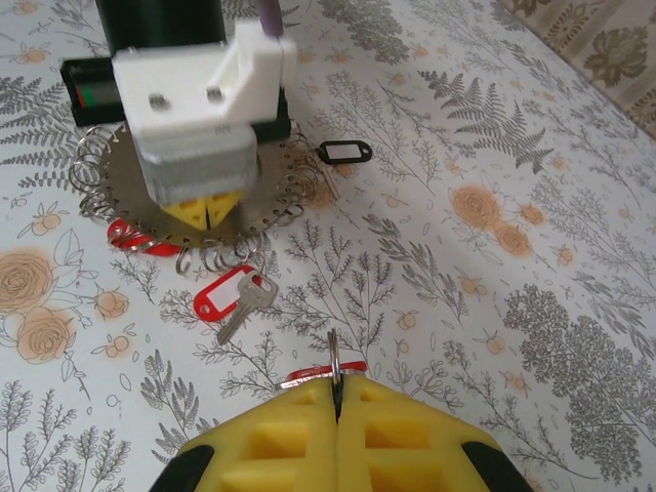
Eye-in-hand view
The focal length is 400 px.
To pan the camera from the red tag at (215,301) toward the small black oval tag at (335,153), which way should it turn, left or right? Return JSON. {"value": "right"}
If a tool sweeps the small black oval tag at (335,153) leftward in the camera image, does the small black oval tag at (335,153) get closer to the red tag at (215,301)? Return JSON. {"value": "yes"}
